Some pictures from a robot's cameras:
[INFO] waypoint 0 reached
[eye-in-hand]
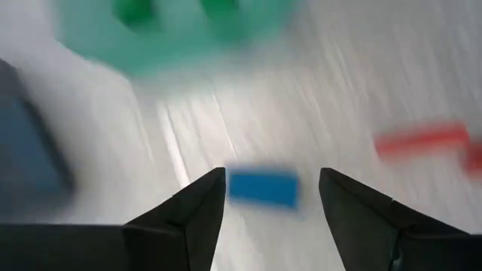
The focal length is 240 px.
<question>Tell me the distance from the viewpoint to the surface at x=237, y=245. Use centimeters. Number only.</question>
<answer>20.8</answer>
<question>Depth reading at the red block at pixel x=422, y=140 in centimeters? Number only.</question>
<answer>20.9</answer>
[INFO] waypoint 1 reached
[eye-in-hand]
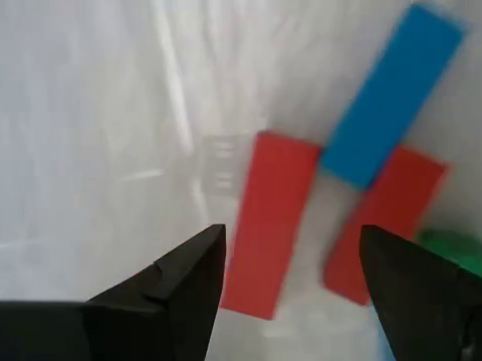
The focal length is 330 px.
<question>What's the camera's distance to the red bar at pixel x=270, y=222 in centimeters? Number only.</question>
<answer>14.5</answer>
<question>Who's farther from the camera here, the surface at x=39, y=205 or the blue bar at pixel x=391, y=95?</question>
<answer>surface at x=39, y=205</answer>
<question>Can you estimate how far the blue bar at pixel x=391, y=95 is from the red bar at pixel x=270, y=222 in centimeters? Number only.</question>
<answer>7.3</answer>
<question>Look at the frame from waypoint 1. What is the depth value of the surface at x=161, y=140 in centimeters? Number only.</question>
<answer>16.5</answer>
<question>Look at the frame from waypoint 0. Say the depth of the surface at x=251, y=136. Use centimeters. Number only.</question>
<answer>22.2</answer>
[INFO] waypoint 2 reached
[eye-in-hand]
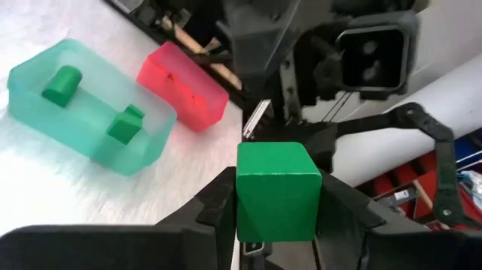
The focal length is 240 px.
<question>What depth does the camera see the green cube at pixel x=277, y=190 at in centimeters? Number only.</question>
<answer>8.3</answer>
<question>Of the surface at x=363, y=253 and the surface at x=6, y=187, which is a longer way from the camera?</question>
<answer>surface at x=6, y=187</answer>
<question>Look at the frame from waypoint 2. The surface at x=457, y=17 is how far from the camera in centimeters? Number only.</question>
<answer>236.6</answer>
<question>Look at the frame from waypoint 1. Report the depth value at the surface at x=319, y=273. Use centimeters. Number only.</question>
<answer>16.6</answer>
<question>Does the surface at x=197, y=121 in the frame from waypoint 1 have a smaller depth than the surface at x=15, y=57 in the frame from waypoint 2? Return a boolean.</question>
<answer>True</answer>
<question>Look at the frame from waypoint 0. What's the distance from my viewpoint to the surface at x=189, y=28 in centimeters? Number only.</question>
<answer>18.4</answer>
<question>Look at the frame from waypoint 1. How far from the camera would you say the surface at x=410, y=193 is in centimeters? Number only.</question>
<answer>13.3</answer>
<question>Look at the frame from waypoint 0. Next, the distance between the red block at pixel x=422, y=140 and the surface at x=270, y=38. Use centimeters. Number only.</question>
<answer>16.4</answer>
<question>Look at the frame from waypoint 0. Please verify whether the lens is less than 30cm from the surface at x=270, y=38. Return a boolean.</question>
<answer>True</answer>
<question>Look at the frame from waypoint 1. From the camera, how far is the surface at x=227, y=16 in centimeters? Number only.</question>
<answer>14.9</answer>
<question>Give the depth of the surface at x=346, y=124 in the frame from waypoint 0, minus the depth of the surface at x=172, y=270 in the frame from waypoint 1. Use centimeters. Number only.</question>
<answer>14.4</answer>
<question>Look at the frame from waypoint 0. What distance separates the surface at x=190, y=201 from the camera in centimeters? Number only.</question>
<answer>7.5</answer>
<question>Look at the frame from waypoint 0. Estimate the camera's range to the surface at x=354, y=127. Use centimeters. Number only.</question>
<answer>21.6</answer>
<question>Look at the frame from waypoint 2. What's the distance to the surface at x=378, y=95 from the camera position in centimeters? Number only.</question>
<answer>17.7</answer>
